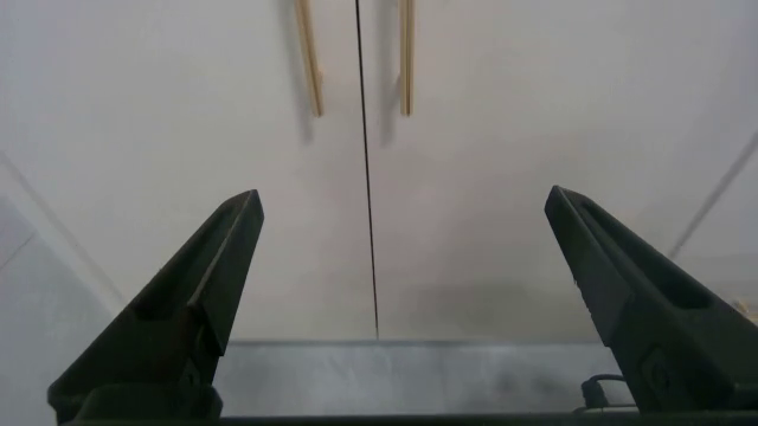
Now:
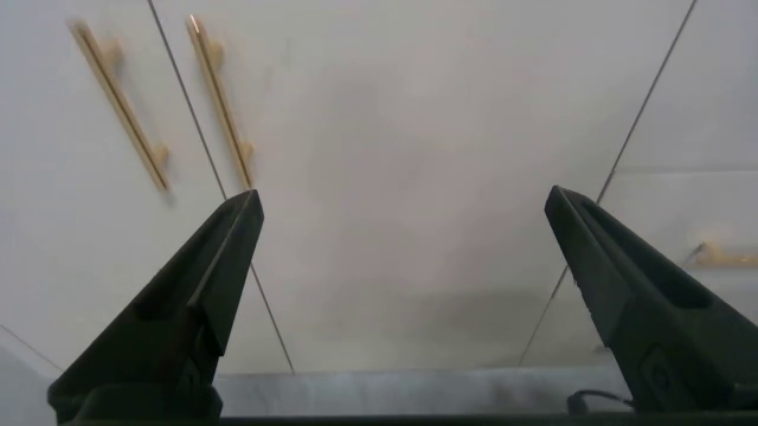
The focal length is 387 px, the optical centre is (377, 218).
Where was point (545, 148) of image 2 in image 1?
[728, 71]
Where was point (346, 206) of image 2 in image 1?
[499, 139]
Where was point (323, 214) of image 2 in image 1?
[472, 149]
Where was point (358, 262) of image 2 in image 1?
[488, 208]
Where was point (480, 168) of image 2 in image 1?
[651, 95]
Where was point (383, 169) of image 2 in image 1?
[552, 95]
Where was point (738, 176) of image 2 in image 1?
out of view
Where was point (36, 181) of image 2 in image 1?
[180, 104]
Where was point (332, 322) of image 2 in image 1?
[435, 282]
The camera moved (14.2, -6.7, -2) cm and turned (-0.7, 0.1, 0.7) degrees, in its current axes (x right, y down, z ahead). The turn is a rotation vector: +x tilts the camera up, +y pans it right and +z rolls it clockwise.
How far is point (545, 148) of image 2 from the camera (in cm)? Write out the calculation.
Same point in image 1: (728, 71)
Lens distortion: small
Corrected for the turn = (728, 71) rotated by (0.7, -0.1, -0.7) degrees = (727, 62)
Shift in x = 727 − 545 = 182 px
Pixels from centre = 727 − 377 = 350 px
Depth = (focal length × move right − pixels from centre × move ahead) / shift = (387 × 14.2 − 350 × (-2)) / 182 = (5495.4 − (-700)) / 182 = 6195.4 / 182 = 34.0 cm
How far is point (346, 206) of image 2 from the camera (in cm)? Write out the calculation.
Same point in image 1: (499, 139)
Lens distortion: small
Corrected for the turn = (499, 139) rotated by (0.7, -0.1, -0.7) degrees = (498, 133)
Shift in x = 498 − 346 = 152 px
Pixels from centre = 498 − 377 = 121 px
Depth = (focal length × move right − pixels from centre × move ahead) / shift = (387 × 14.2 − 121 × (-2)) / 152 = (5495.4 − (-242)) / 152 = 5737.4 / 152 = 37.7 cm
